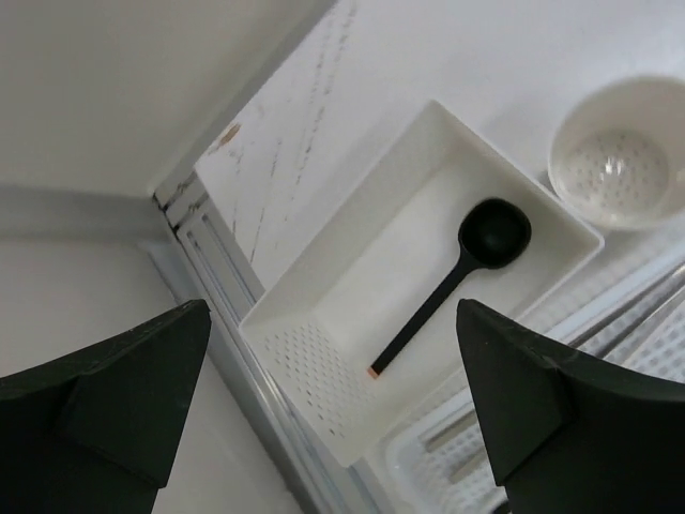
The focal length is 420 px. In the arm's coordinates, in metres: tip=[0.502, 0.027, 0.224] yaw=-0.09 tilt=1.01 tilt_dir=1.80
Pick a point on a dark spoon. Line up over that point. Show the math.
Dark spoon: at (471, 257)
Where the gripper would land: (449, 292)
Gap right in the image ~ 0.020 m
Gap up in the image ~ 0.026 m
Image right, in the arm's axes = (cos(yaw), sin(yaw)) = (cos(-0.09), sin(-0.09)) = (0.996, -0.090)
Image up, in the arm's axes = (-sin(yaw), cos(yaw)) = (0.090, 0.996)
Move = gap right * image right + gap up * image up = 0.020 * (0.996, -0.090) + 0.026 * (0.090, 0.996) = (0.022, 0.024) m
Target = tip + move = (0.502, 0.027) + (0.022, 0.024) = (0.524, 0.051) m
Distance to move = sqrt(0.022**2 + 0.024**2) = 0.033 m
Lined up before moving (within 0.02 m)? 0.033 >= 0.02, so no
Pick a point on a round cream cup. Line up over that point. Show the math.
Round cream cup: at (619, 150)
Where the gripper would land: (449, 292)
Gap right in the image ~ 0.113 m
Gap up in the image ~ 0.095 m
Image right, in the arm's axes = (cos(yaw), sin(yaw)) = (cos(-0.09), sin(-0.09)) = (0.996, -0.090)
Image up, in the arm's axes = (-sin(yaw), cos(yaw)) = (0.090, 0.996)
Move = gap right * image right + gap up * image up = 0.113 * (0.996, -0.090) + 0.095 * (0.090, 0.996) = (0.121, 0.084) m
Target = tip + move = (0.502, 0.027) + (0.121, 0.084) = (0.623, 0.111) m
Distance to move = sqrt(0.121**2 + 0.084**2) = 0.147 m
Lined up before moving (within 0.02 m)? 0.147 >= 0.02, so no
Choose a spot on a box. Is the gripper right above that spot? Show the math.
Box: at (352, 311)
Where the gripper would land: (449, 292)
Gap right in the image ~ -0.085 m
Gap up in the image ~ -0.017 m
Image right, in the arm's axes = (cos(yaw), sin(yaw)) = (cos(-0.09), sin(-0.09)) = (0.996, -0.090)
Image up, in the arm's axes = (-sin(yaw), cos(yaw)) = (0.090, 0.996)
Move = gap right * image right + gap up * image up = -0.085 * (0.996, -0.090) + (-0.017) * (0.090, 0.996) = (-0.086, -0.009) m
Target = tip + move = (0.502, 0.027) + (-0.086, -0.009) = (0.416, 0.018) m
Distance to move = sqrt((-0.086)**2 + (-0.009)**2) = 0.086 m
Lined up (within 0.02 m)? 0.086 >= 0.02, so no
